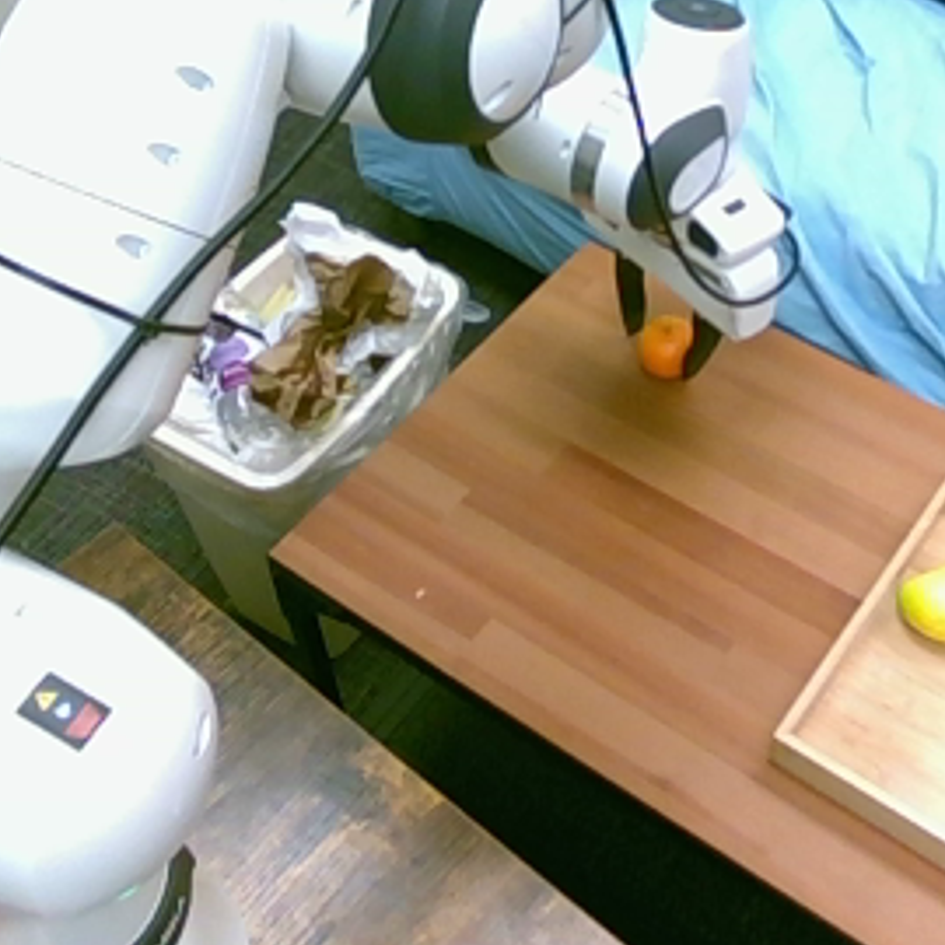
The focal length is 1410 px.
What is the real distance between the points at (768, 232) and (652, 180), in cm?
15.8
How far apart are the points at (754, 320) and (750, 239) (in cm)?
7.6
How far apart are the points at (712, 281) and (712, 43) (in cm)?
21.2
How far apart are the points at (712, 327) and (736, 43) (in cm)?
26.4
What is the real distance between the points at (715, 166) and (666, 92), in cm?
6.3
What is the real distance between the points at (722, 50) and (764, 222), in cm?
15.1
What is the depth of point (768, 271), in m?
1.091
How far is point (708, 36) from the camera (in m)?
0.974
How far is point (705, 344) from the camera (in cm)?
118.3
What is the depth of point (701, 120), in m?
0.969
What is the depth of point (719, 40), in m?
0.977
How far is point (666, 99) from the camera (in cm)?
96.4
